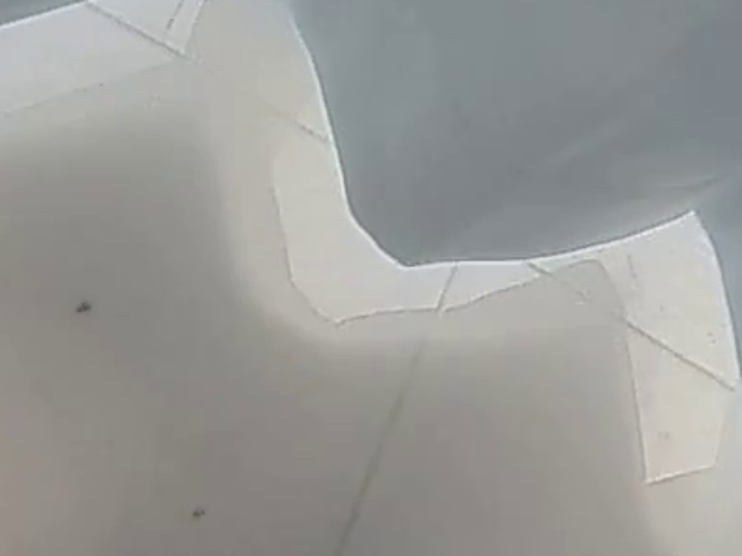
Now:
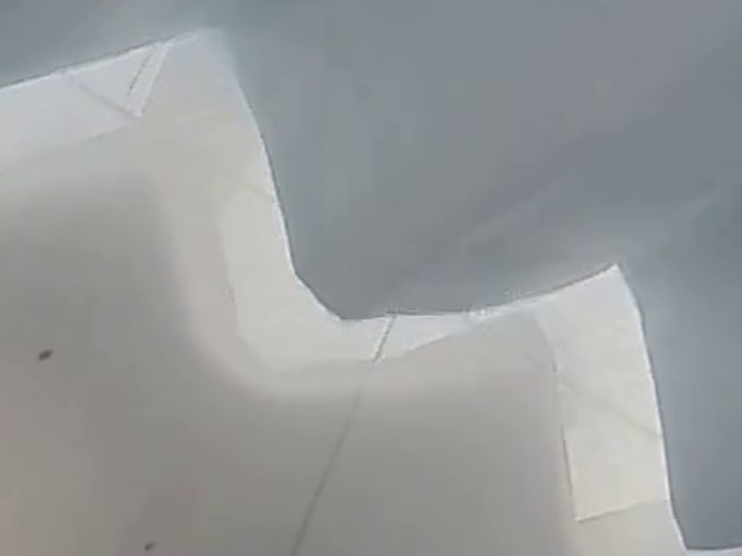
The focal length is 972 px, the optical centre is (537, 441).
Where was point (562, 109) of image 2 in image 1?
[661, 21]
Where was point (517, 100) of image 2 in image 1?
[608, 12]
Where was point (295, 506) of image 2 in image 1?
[354, 467]
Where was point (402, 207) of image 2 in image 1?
[474, 139]
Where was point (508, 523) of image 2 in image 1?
[579, 484]
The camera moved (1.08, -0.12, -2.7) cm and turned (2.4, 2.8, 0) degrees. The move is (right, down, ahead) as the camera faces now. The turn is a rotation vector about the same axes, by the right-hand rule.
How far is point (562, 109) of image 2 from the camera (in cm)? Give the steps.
In image 1: (661, 21)
Lens distortion: too large to triangulate
Estimated depth: about 23.3 cm
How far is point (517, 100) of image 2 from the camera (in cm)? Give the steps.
In image 1: (608, 12)
Lens distortion: too large to triangulate
Estimated depth: about 24.1 cm
